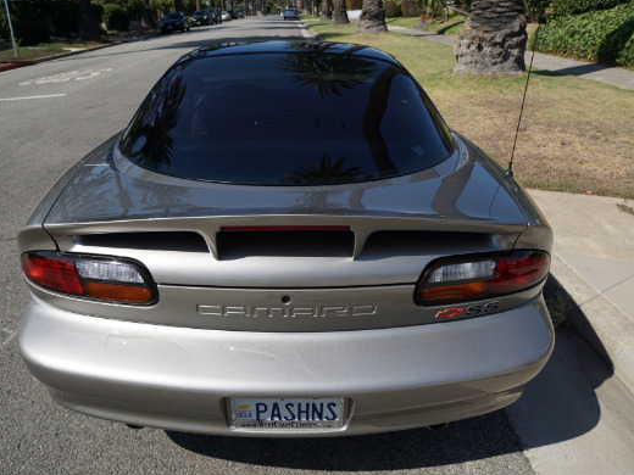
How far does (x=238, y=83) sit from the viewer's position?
270 centimetres

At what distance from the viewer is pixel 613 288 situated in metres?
3.40

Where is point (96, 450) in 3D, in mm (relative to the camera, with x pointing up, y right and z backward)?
(-890, -921, -2240)

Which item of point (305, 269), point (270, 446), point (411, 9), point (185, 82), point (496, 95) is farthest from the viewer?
point (411, 9)

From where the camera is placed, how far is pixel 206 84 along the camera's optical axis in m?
2.73

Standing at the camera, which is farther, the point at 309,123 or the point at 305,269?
the point at 309,123

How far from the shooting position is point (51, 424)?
7.78 feet

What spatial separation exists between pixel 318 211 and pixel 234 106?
3.36 feet

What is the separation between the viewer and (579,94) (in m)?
9.63

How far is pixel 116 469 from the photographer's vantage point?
214 cm

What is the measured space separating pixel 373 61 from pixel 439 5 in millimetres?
33720

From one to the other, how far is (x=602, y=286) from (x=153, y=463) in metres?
2.78

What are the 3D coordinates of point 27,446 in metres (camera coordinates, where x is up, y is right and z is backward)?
(-0.88, -1.22, -2.24)

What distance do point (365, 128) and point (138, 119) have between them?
45.3 inches

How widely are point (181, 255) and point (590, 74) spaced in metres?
13.0

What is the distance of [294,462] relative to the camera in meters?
2.22

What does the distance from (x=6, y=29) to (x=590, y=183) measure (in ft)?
90.0

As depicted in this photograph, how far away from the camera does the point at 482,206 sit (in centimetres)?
198

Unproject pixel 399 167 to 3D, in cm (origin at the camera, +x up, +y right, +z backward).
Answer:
(29, 33, -222)

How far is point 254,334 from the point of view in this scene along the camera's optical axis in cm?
182

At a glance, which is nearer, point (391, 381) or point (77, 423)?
point (391, 381)

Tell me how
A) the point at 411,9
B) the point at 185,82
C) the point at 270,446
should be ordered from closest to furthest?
the point at 270,446
the point at 185,82
the point at 411,9

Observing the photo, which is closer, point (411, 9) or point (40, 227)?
point (40, 227)
